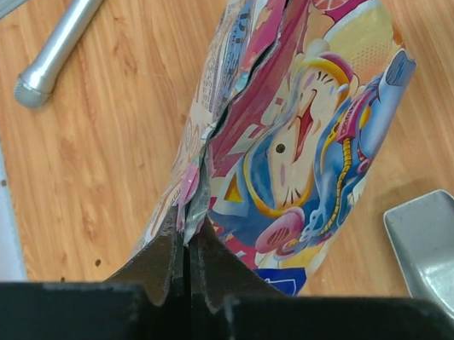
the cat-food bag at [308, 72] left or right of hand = Right.
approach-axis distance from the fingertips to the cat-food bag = 2.4 inches.
